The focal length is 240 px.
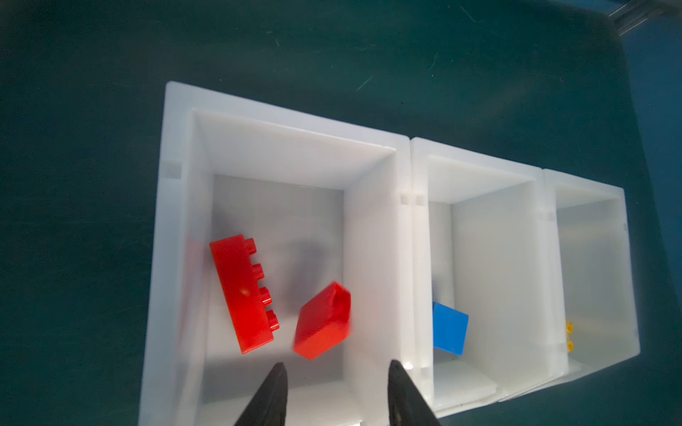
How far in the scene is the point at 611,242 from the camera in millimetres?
220

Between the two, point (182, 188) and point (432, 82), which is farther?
point (432, 82)

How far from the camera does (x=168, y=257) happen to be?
0.309 ft

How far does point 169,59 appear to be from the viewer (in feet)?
0.556

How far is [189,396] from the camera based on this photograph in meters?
0.117

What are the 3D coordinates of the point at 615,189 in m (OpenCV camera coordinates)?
(0.255, -0.028, 0.219)

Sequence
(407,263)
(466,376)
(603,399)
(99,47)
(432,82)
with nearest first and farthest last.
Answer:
(407,263), (99,47), (466,376), (432,82), (603,399)

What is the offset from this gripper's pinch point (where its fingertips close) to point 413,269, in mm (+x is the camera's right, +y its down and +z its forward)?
(42, -25, 37)

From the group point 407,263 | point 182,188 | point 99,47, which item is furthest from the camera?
point 99,47

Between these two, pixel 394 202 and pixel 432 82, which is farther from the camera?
pixel 432 82

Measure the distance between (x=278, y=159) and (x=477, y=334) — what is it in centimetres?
21.8

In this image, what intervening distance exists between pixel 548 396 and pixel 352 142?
35.2 centimetres

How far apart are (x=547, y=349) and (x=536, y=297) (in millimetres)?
32

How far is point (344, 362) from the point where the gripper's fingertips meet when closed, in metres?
0.106

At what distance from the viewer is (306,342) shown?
0.149m

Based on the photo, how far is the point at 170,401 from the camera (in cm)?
9.1

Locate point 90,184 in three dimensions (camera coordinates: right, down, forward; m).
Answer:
(-0.153, -0.022, 0.147)

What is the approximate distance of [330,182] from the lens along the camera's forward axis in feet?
0.610

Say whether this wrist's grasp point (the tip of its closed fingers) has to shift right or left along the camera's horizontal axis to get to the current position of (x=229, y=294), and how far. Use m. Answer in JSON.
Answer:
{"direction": "left", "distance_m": 0.063}

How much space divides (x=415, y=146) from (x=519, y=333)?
0.518 feet

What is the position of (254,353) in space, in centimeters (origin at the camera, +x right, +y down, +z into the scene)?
(-5.9, 8.7, 16.7)

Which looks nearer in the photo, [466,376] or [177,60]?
[177,60]

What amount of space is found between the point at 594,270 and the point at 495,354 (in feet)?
0.443

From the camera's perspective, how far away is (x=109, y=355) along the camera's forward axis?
5.62 inches

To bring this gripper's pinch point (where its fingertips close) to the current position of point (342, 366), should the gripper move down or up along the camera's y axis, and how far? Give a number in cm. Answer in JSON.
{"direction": "down", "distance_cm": 5.7}

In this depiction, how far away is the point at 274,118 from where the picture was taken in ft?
0.379

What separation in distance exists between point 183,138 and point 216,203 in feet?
0.240
